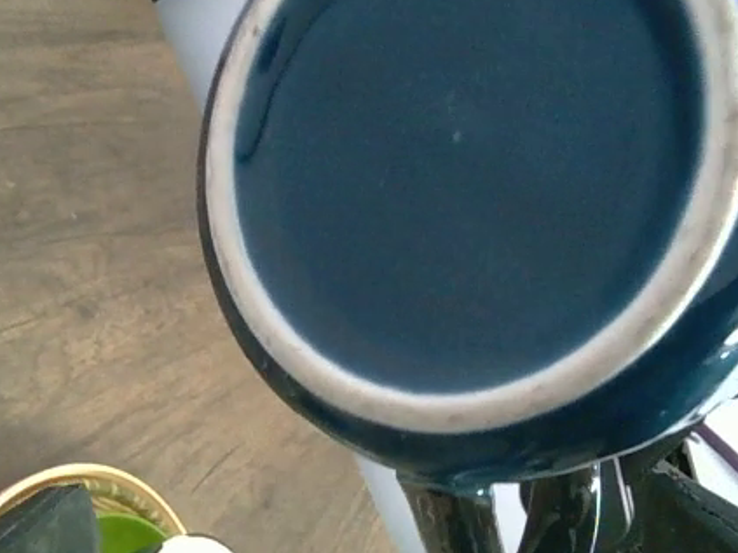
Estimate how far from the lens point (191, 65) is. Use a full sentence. Point (191, 65) is at a depth of 29.1 in.
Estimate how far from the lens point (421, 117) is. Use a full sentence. Point (421, 117) is at a depth of 3.3 in.
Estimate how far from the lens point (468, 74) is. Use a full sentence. Point (468, 74) is at a depth of 3.2 in.
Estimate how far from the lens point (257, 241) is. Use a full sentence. Point (257, 241) is at a depth of 3.6 in.
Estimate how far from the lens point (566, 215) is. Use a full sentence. Point (566, 215) is at a depth of 2.9 in.
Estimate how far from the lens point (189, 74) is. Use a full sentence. Point (189, 74) is at a depth of 29.2 in.
